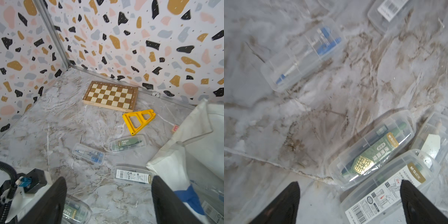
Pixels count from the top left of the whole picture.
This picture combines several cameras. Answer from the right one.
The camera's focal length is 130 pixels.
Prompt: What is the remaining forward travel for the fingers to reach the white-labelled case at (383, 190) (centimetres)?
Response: 4.0 cm

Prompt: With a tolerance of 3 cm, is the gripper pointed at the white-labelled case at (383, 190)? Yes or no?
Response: no

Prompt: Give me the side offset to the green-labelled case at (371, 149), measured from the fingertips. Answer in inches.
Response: 1.1 in to the right

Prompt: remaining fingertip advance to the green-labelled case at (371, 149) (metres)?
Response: 0.073 m

